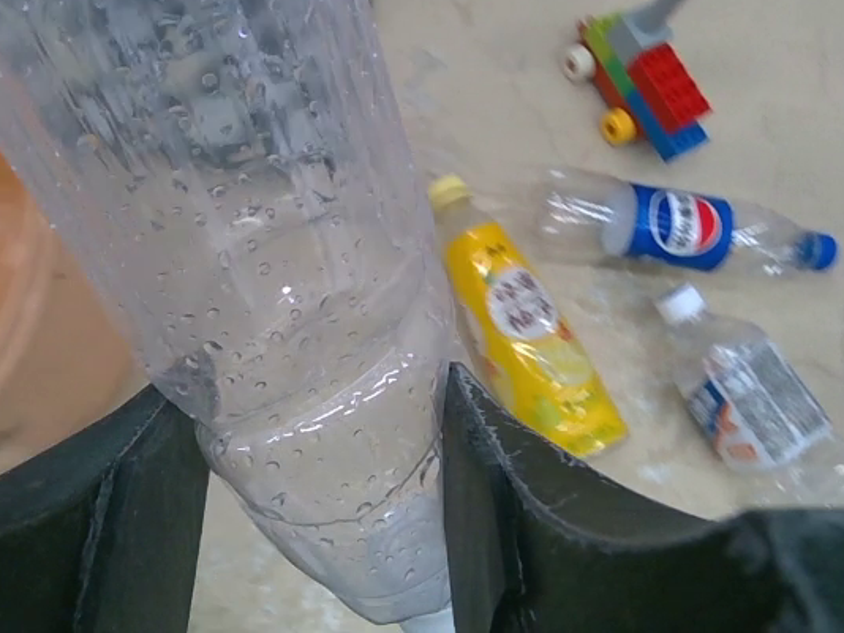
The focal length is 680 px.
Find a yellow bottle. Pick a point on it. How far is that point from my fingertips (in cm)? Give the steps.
Where the fingertips would meet: pixel (326, 371), depth ≈ 14.8 cm
Yellow bottle: pixel (541, 376), depth ≈ 44.3 cm
Ahead = object depth − fingertip depth = 44.3 − 14.8 = 29.5 cm
Right of the fingertips ≈ 12.4 cm
Down from the fingertips ≈ 5.2 cm
Total distance = √(ahead² + right² + down²) = √(29.5² + 12.4² + 5.2²) = 32.4 cm
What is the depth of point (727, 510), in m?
0.496
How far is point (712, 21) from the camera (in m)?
0.609
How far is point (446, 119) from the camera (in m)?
0.556
